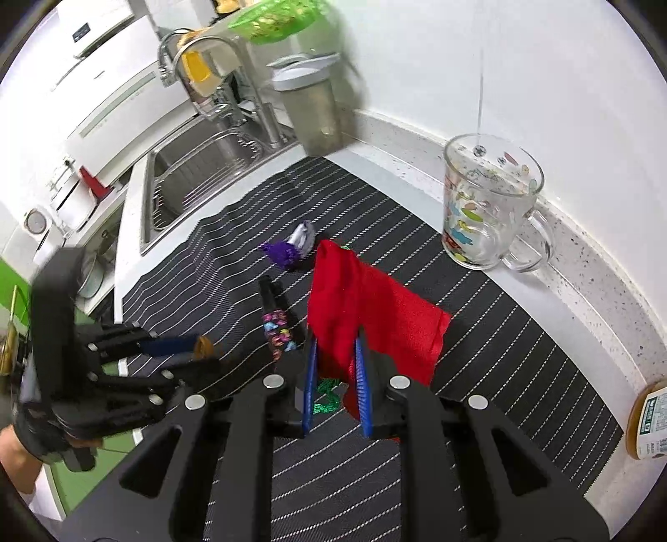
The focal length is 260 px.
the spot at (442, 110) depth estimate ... 23cm.
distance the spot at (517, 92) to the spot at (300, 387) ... 27cm.
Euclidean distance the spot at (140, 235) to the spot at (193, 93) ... 80cm.
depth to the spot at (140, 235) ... 43cm.
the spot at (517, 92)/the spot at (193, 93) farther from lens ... The spot at (193, 93).
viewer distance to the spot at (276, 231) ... 33cm.
